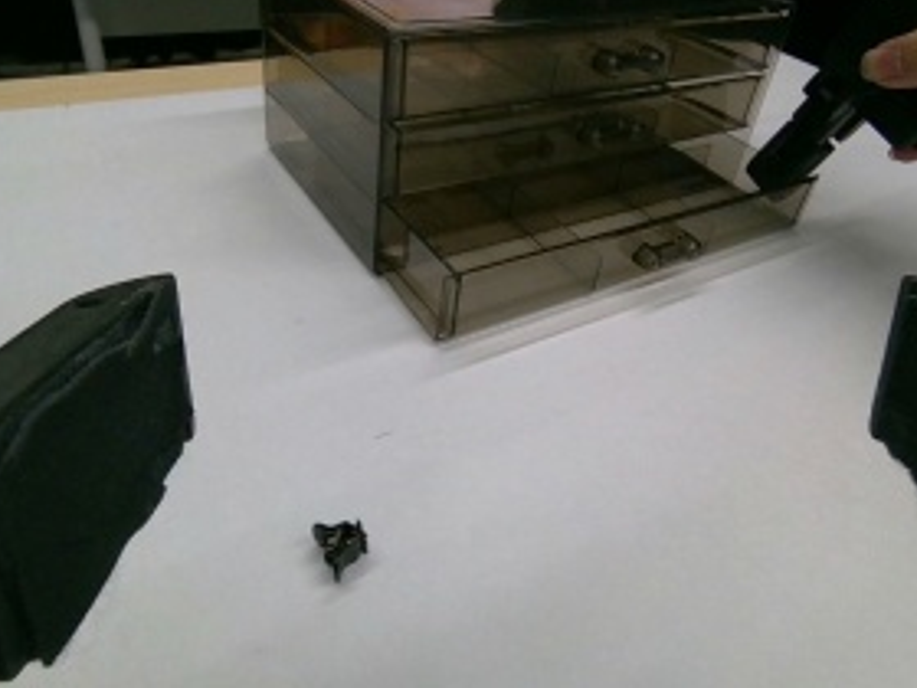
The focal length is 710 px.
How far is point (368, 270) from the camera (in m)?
0.307
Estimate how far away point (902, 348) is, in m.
0.085
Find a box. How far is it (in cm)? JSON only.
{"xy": [515, 86], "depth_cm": 29.0}
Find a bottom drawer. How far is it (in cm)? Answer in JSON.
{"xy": [502, 237], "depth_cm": 34.1}
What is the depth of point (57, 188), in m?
0.328
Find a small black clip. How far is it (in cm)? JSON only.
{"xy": [342, 538], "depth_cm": 19.5}
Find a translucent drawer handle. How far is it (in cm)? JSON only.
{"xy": [640, 57], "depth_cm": 31.9}
